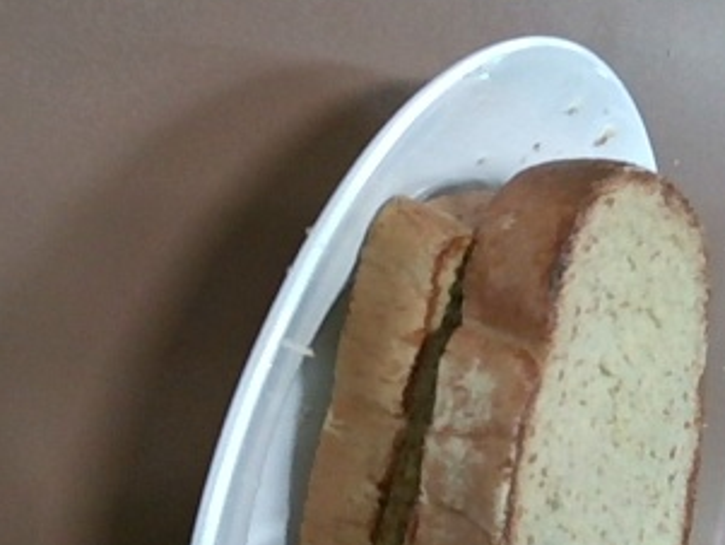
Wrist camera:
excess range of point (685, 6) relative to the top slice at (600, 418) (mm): 201
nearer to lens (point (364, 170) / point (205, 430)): point (364, 170)
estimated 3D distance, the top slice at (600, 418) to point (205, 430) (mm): 78
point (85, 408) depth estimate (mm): 155
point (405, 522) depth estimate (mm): 169
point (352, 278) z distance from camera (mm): 168
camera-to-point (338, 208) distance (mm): 144
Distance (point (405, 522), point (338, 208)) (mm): 61
